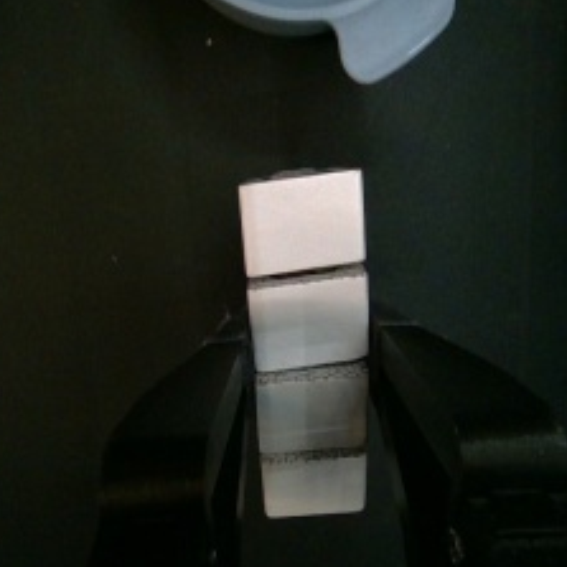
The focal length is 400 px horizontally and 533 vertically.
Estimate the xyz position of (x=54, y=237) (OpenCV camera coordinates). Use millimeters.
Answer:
(-102, -15, 178)

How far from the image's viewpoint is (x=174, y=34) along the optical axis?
0.557ft

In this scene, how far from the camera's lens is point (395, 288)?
184 millimetres

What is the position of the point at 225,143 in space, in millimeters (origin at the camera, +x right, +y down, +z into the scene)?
(-26, -46, 175)

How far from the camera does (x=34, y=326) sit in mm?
183

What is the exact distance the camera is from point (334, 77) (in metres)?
0.17

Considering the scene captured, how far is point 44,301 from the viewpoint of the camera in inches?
7.14

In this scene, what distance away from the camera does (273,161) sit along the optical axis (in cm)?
17.6

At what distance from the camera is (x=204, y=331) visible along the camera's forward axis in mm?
185

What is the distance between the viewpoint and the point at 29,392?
0.19 m

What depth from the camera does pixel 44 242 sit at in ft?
0.58

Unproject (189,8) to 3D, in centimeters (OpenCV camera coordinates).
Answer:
(-4.0, -8.8, 16.9)
